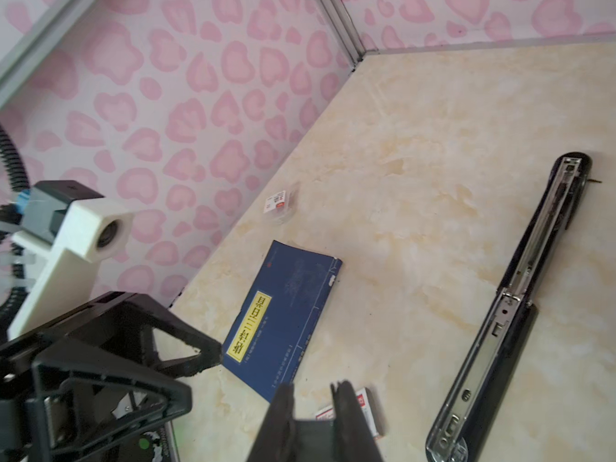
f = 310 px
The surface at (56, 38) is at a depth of 44.6 centimeters.
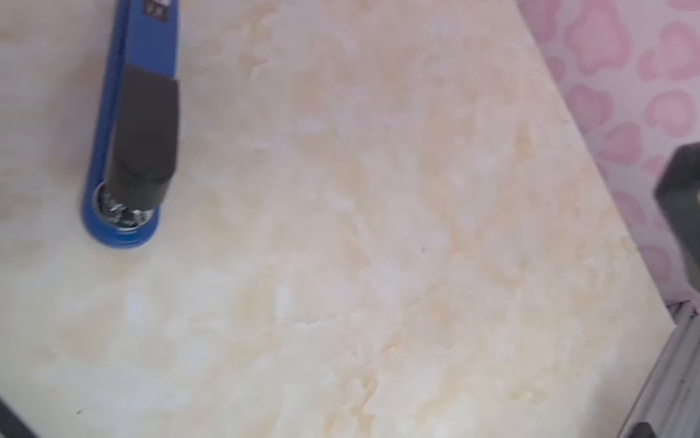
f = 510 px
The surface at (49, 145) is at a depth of 30.7 centimeters.
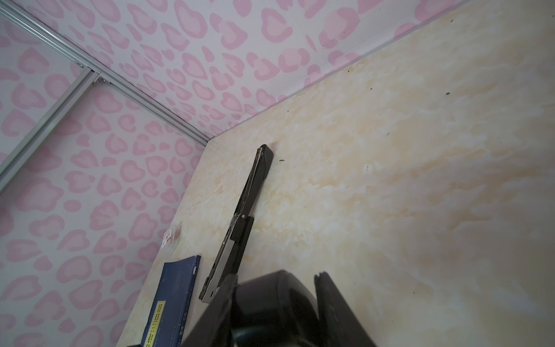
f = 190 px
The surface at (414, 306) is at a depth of 16.2 centimeters.
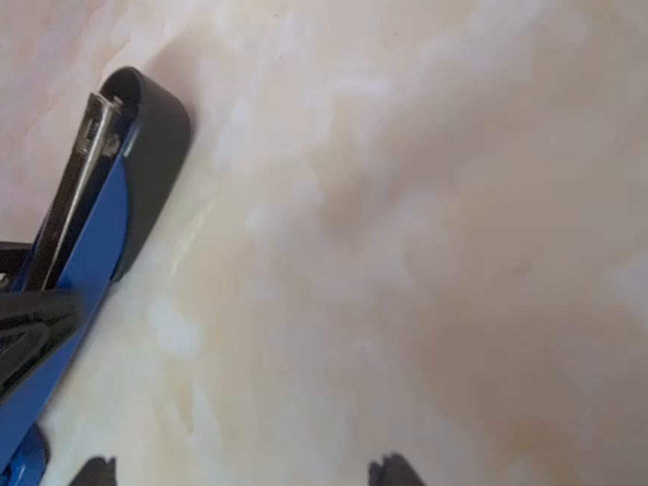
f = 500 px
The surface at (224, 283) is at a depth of 15.6 centimeters.
